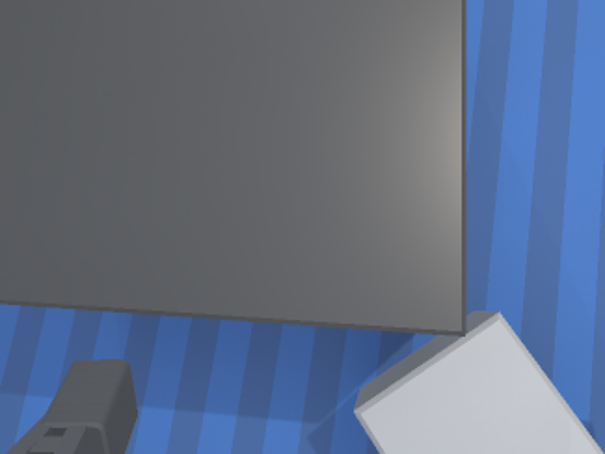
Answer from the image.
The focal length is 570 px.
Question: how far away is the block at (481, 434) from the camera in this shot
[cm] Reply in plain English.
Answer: The camera is separated from the block at (481, 434) by 13.2 cm.

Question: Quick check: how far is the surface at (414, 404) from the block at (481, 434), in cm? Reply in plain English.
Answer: The Euclidean distance from the surface at (414, 404) to the block at (481, 434) measures 1.5 cm.

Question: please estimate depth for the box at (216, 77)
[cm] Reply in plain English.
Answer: The camera sees the box at (216, 77) at a depth of 10.6 cm.

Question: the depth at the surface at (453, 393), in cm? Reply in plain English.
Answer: The surface at (453, 393) has a depth from the camera of 13.4 cm.

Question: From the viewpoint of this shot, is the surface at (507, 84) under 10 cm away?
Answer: nope

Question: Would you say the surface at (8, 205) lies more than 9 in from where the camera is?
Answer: nope

